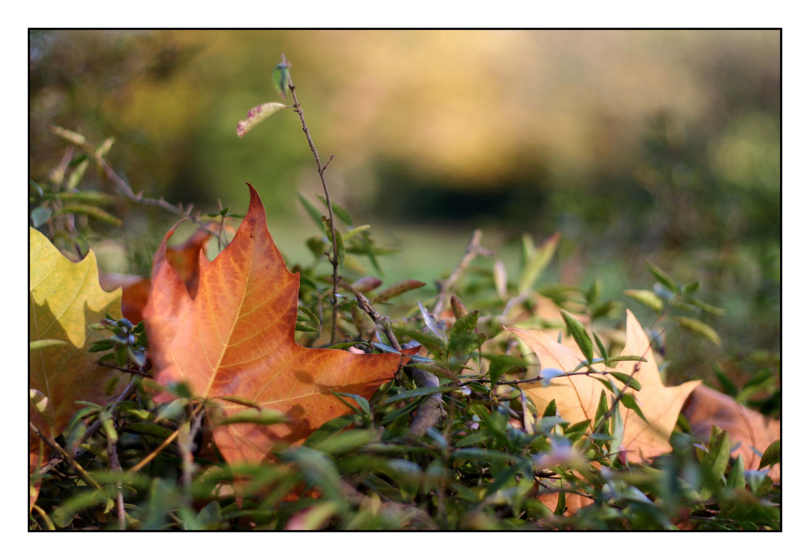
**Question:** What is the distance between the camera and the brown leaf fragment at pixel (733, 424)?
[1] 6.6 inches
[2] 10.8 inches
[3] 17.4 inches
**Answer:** 3

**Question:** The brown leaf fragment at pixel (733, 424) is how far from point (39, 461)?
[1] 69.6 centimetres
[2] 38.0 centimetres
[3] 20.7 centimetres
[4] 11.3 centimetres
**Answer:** 2

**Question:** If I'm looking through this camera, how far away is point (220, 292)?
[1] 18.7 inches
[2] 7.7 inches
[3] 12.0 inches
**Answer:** 3

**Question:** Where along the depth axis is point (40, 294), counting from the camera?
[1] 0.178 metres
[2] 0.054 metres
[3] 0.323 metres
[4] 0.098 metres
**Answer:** 3

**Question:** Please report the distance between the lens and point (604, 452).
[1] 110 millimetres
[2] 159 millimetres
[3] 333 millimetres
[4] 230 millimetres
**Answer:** 3

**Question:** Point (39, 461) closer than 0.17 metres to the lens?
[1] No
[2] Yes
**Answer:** 1

